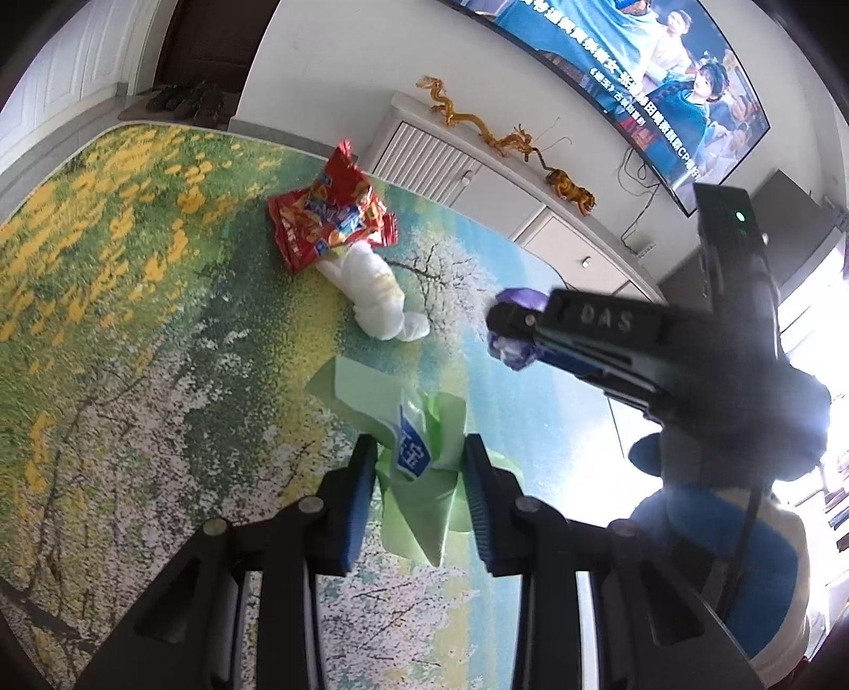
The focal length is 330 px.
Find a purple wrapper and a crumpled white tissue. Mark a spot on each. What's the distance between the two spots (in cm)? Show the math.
Purple wrapper: pixel (510, 351), depth: about 17.8 cm
Crumpled white tissue: pixel (372, 298), depth: about 16.8 cm
Difference in the image plane: about 8.0 cm
Depth difference = 17.8 - 16.8 = 1.0 cm
Total distance = sqrt(difference in the image plane^2 + depth difference^2) = sqrt(8.0^2 + 1.0^2) = 8.1 cm
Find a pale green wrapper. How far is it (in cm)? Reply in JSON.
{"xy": [425, 510], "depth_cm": 10.6}
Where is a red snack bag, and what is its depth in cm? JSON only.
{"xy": [329, 218], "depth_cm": 17.3}
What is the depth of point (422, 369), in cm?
19.4
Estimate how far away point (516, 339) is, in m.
0.169
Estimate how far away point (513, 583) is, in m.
0.144
